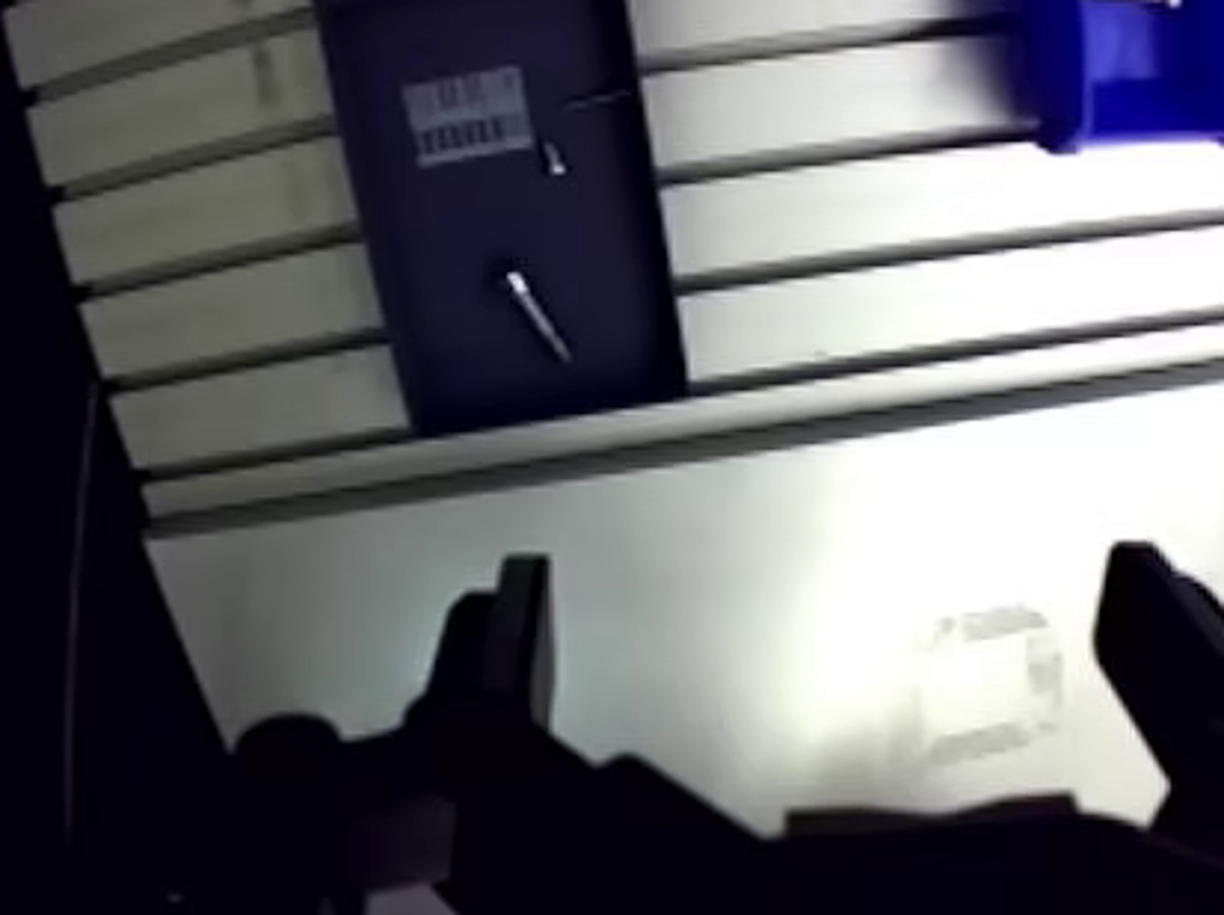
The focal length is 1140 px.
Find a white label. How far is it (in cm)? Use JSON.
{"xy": [466, 114], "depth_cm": 46.7}
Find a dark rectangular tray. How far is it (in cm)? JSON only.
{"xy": [410, 294], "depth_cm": 50.0}
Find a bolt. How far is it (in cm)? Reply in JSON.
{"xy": [534, 318], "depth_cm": 49.5}
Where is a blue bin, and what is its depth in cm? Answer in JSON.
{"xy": [1074, 63], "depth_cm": 40.0}
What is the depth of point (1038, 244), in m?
0.50
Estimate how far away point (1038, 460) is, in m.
0.53
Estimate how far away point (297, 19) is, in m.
0.46
